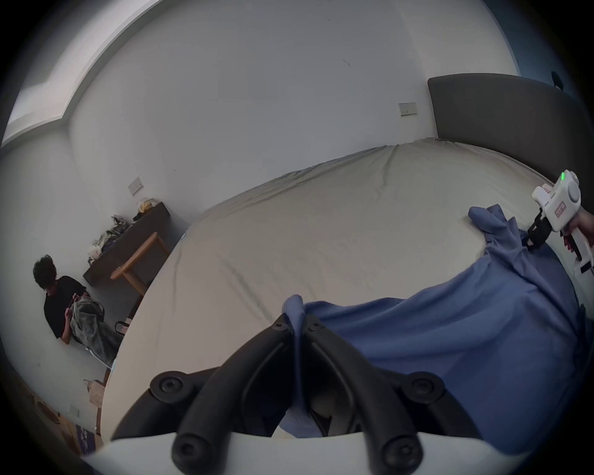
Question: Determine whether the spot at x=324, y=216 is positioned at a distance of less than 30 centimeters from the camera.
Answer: No

